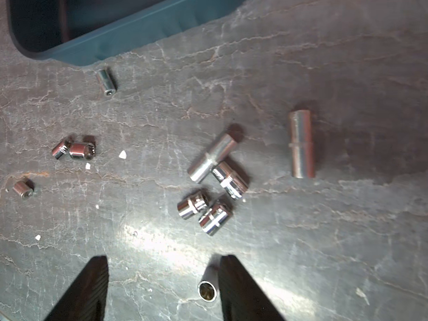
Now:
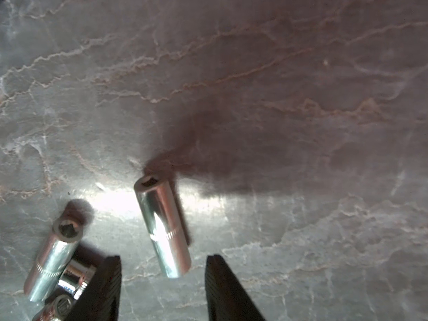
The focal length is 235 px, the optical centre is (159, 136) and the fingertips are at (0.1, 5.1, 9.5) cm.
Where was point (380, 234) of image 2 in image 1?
out of view
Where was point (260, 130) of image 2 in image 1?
[383, 94]
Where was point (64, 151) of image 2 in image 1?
[240, 91]
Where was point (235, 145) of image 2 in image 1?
[362, 102]
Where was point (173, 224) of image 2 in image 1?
[309, 139]
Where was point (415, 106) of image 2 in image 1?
out of view
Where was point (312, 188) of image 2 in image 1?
[423, 142]
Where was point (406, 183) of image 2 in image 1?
out of view
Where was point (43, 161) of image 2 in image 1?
[224, 96]
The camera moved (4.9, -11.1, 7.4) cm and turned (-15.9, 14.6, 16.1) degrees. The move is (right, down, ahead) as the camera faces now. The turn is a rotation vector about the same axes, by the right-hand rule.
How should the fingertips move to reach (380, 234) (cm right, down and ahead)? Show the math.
In image 1: out of view, so can't triangulate
Depth ≈ 11.5 cm
Right of the camera ≈ 10.9 cm
Down from the camera ≈ 4.5 cm
From the fingertips = (right, down, depth) - fingertips = (10.9, 4.5, 11.5) - (0.1, 5.1, 9.5) = (10.8, -0.6, 2.0) cm
Between the fingers? no
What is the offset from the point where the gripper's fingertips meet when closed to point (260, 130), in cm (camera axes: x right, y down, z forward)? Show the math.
In image 1: (383, 94)
Lens distortion: small
Corrected for the turn = (383, 94) rotated by (15.9, -14.6, -16.1) degrees = (282, -15)
Disparity in y = -15 - 130 = -145 px
Pixels from centre = -15 - 136 = -151 px
Depth = (focal length * move down - pixels from centre * move ahead) / disparity = (235 * (-11.1) - (-151) * 7.4) / (-145) = (-2608.5 - (-1117.4)) / (-145) = -1491.1 / (-145) = 10.3 cm
Right of the camera = (x - centre x) * depth / focal length = (260 - 159) * 10.3 / 235 = 4.4 cm
Down from the camera = (y - centre y) * depth / focal length = (130 - 136) * 10.3 / 235 = -0.3 cm
From the fingertips = (right, down, depth) - fingertips = (4.4, -0.3, 10.3) - (0.1, 5.1, 9.5) = (4.3, -5.4, 0.8) cm
Between the fingers? no
